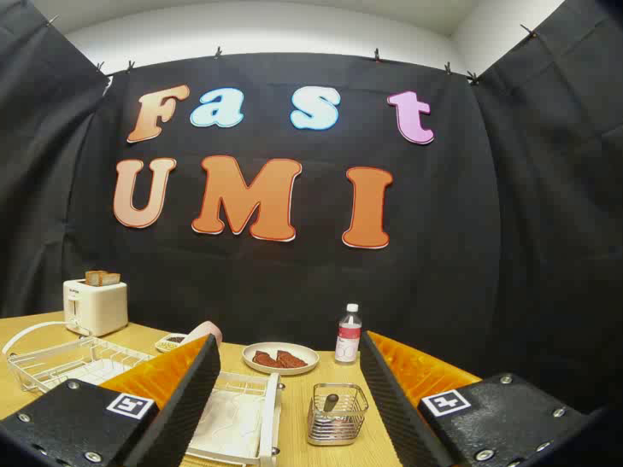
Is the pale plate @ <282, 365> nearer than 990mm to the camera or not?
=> Yep
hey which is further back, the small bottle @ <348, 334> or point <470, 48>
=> point <470, 48>
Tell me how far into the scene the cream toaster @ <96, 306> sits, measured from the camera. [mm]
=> 518
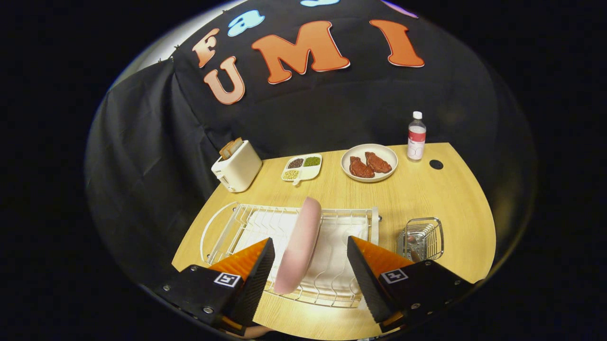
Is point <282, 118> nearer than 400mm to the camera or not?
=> Nope
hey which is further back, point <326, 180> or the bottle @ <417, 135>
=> point <326, 180>
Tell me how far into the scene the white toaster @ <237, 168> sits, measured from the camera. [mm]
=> 548
